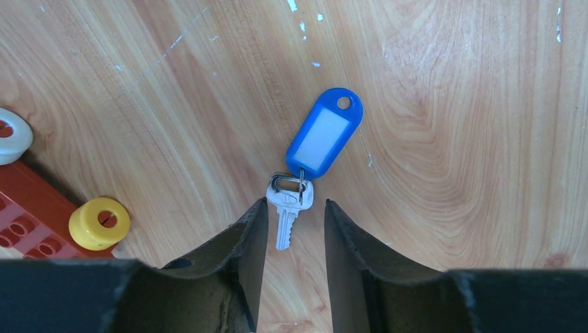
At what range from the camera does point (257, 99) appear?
0.449ft

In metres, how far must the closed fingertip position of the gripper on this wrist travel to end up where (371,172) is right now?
0.04

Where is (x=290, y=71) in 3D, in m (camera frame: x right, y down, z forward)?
(-0.004, -0.042, 0.129)

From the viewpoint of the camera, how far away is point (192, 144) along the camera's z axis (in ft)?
0.50

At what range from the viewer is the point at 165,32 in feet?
0.41

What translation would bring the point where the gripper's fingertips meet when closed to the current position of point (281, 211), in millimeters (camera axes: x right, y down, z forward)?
(-8, 5, 12)

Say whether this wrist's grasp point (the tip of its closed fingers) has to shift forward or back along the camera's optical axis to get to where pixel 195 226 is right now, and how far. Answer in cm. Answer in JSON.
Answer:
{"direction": "forward", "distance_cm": 3.0}

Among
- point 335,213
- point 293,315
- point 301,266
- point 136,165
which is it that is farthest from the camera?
point 293,315

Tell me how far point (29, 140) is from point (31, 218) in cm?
3.9

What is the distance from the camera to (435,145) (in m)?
0.14

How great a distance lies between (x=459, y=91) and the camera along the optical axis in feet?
0.42

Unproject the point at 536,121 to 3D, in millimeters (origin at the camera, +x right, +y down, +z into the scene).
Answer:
(104, -21, 130)

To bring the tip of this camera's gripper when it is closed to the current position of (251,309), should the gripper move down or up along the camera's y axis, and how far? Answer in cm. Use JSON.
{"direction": "down", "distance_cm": 1.8}

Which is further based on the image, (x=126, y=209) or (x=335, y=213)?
(x=126, y=209)

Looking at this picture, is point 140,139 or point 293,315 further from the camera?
point 293,315

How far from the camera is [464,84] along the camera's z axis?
4.95 inches

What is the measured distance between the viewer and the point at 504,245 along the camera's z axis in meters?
0.17

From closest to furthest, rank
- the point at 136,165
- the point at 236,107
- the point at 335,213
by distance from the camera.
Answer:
1. the point at 335,213
2. the point at 236,107
3. the point at 136,165

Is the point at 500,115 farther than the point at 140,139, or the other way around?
the point at 140,139

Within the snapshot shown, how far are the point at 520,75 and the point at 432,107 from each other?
1.40 inches

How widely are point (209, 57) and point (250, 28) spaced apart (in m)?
0.02

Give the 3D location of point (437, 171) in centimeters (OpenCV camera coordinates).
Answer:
(6.8, 0.1, 14.7)

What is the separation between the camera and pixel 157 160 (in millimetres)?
158

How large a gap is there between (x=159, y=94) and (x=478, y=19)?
0.454ft

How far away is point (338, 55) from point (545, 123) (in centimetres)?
9.6

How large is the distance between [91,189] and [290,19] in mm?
147

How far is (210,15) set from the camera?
121 mm
